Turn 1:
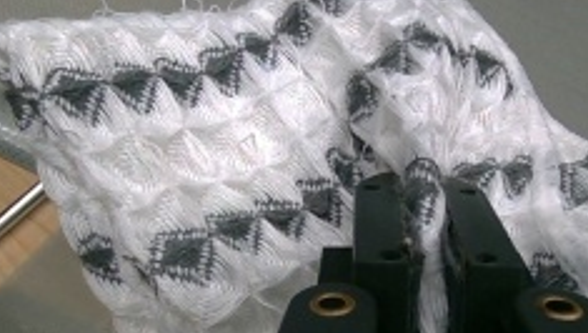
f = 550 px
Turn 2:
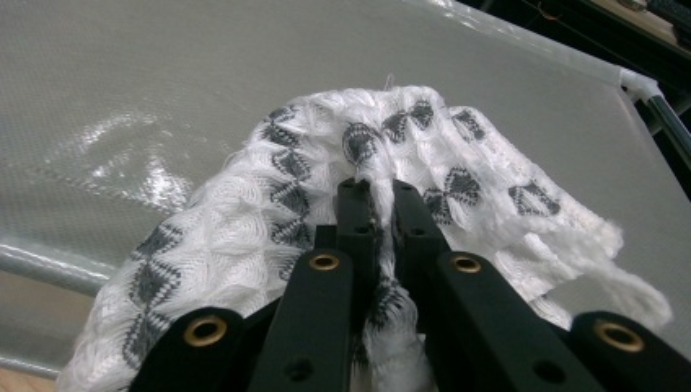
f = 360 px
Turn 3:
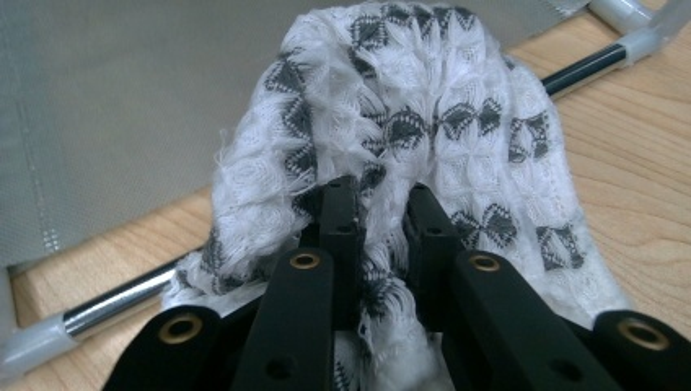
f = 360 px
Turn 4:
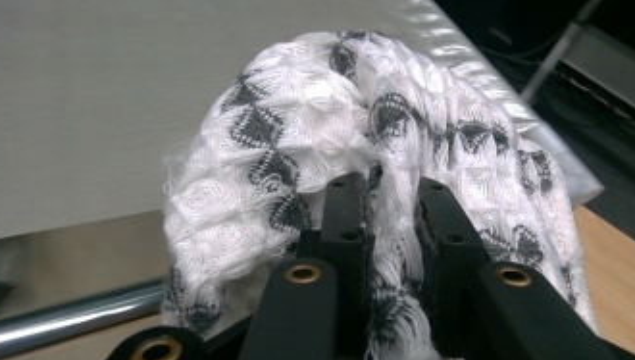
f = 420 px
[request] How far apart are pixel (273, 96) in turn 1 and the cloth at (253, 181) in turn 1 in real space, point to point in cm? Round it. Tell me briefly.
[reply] 3cm
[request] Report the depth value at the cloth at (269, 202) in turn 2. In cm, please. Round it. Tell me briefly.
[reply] Maybe 12cm.
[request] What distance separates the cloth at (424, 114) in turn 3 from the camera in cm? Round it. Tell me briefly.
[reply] The camera is 10cm from the cloth at (424, 114) in turn 3.
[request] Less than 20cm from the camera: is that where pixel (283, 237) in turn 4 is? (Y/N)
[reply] Y.
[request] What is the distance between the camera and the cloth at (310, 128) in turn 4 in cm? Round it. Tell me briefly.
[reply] It's 11cm away.
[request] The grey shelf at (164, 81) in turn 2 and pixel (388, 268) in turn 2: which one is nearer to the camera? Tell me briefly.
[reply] It looks like pixel (388, 268) in turn 2 is nearer.
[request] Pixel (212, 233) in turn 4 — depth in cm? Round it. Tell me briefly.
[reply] 10cm or so.
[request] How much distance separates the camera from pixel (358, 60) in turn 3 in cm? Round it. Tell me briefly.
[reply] Its depth is about 10cm.
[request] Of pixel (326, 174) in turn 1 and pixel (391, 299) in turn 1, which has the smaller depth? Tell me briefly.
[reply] Pixel (391, 299) in turn 1 is nearer the lens.
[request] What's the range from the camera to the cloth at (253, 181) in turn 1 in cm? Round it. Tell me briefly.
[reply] Maybe 14cm.
